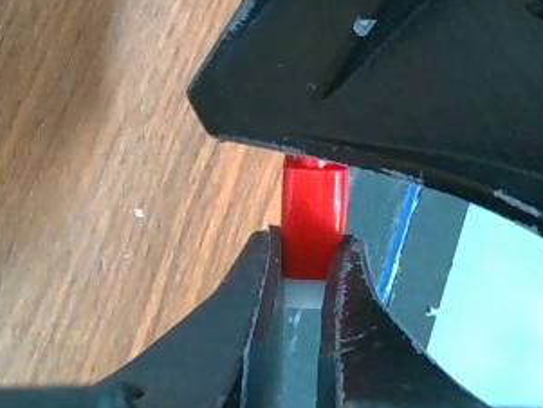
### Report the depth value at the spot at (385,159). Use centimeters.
Around 10.9 cm

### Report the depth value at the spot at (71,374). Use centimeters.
Around 20.6 cm

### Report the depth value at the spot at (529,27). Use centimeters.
Around 9.0 cm

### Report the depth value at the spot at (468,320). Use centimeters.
Around 36.8 cm

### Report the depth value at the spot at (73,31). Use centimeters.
Around 18.6 cm

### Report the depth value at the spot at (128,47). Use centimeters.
Around 19.9 cm

